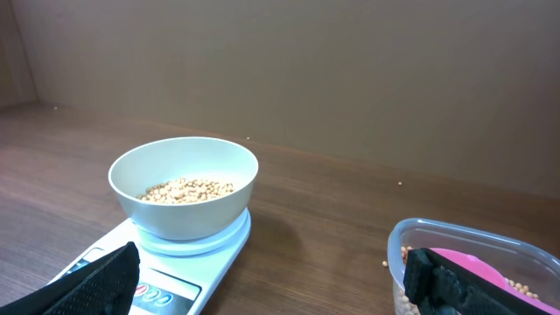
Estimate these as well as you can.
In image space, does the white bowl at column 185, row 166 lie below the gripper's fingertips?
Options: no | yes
no
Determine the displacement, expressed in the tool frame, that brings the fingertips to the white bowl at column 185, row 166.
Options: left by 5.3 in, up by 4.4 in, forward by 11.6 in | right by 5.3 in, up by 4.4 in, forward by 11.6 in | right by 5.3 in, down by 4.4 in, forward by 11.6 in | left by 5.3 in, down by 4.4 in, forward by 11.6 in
left by 5.3 in, down by 4.4 in, forward by 11.6 in
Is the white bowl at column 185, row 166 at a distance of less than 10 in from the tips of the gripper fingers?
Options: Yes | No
No
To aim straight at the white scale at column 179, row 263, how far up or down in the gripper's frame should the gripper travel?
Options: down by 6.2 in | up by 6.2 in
down by 6.2 in
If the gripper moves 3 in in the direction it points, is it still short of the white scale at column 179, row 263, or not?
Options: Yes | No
Yes
